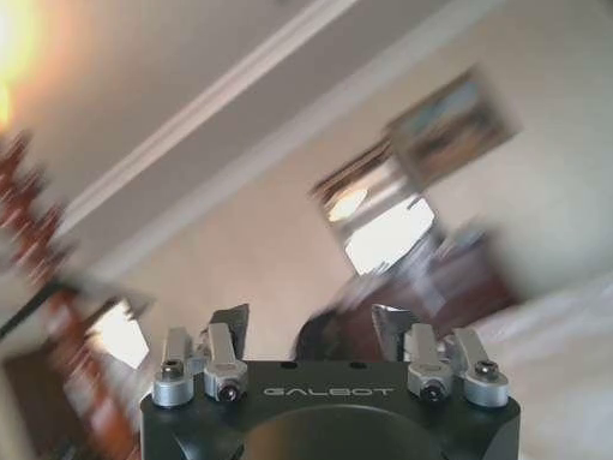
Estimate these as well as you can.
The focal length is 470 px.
Input: Which is nearer to us in this shot, the spot at pixel x=320, y=205 or the spot at pixel x=218, y=91?
A. the spot at pixel x=320, y=205
B. the spot at pixel x=218, y=91
Output: B. the spot at pixel x=218, y=91
Input: How far apart, point to point, are the spot at pixel x=218, y=91 and the spot at pixel x=320, y=205?
A. 1.3 m
B. 0.8 m
Output: A. 1.3 m
Input: Measure the straight-line distance from the spot at pixel x=545, y=210 to the spot at pixel x=144, y=155.
A. 2.0 m
B. 3.0 m
Output: B. 3.0 m
Input: How far is the spot at pixel x=144, y=155 from me, looking through this camera?
A. 1.8 m
B. 6.8 m
C. 0.9 m
D. 3.5 m
Output: D. 3.5 m
Input: Depth to the spot at pixel x=364, y=294, please.
A. 3.5 m
B. 2.3 m
C. 1.0 m
D. 1.5 m
Output: A. 3.5 m
Input: Find the depth of the spot at pixel x=566, y=250.
A. 6.1 m
B. 11.1 m
C. 3.4 m
Output: C. 3.4 m
Input: I'd like the distance from the camera to the spot at pixel x=545, y=210.
A. 1.9 m
B. 3.5 m
Output: B. 3.5 m
Input: Check whether the distance from the camera to the spot at pixel x=96, y=205 is below 2 m.
A. Yes
B. No
Output: B. No
